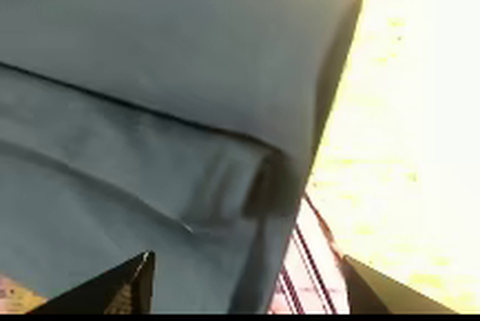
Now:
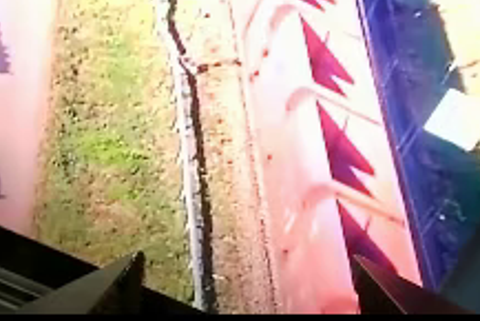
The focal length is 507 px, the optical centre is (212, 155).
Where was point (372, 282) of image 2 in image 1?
on the gripper
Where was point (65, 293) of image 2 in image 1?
on the gripper
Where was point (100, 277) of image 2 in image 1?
on the gripper
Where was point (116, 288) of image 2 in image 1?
on the gripper
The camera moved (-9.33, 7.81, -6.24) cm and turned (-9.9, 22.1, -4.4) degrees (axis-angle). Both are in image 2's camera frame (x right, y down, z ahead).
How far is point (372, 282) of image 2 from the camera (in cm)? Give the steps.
Match in image 1: it moves with the camera, so can't triangulate
Estimated depth ≈ 16.6 cm
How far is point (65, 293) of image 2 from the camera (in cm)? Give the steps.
Match in image 1: it moves with the camera, so can't triangulate
Estimated depth ≈ 14.8 cm
